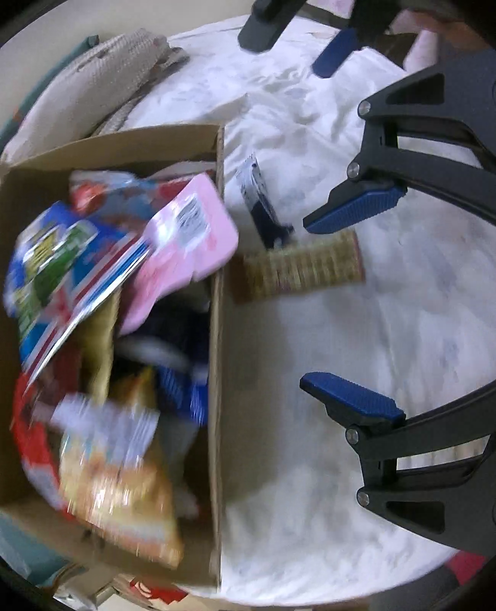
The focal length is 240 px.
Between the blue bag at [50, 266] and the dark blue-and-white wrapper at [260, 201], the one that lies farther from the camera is the dark blue-and-white wrapper.
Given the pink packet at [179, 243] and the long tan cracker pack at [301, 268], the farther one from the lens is the long tan cracker pack.
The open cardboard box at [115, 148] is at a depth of 4.5 inches.
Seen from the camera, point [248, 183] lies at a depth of 6.7 inches.
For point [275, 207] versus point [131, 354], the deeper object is point [275, 207].
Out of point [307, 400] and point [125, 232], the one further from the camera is point [307, 400].
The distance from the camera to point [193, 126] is 4.3 inches.
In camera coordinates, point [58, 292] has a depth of 3.7 inches.
